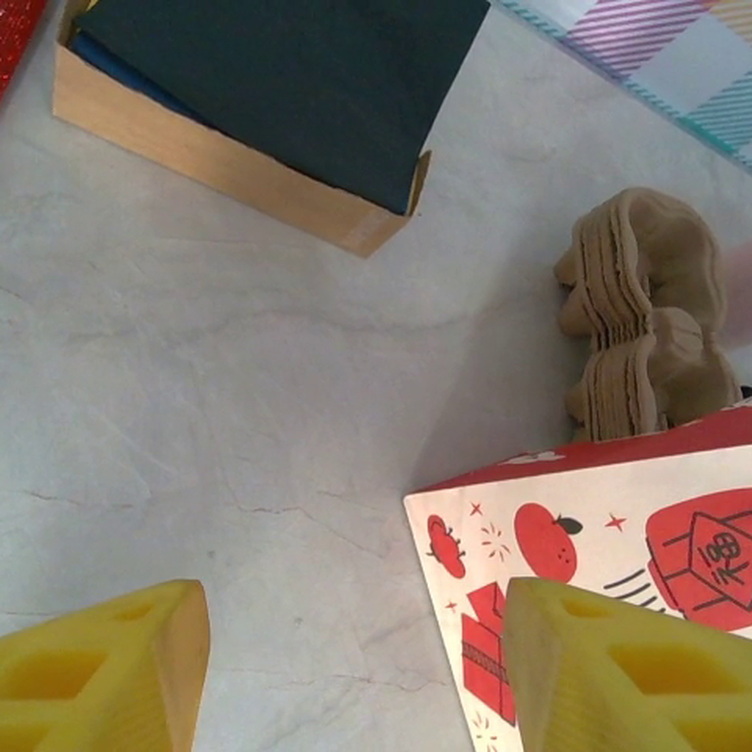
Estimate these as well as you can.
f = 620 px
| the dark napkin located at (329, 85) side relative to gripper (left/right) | left |
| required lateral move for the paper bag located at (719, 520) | right |
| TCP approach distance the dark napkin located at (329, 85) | 35.8 cm |
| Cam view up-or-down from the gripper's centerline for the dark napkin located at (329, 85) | up |
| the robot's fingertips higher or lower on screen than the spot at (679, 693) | higher |
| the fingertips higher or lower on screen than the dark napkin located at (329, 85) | lower |
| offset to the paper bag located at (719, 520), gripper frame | 12.5 cm to the right, 6.2 cm down and 9.7 cm forward |
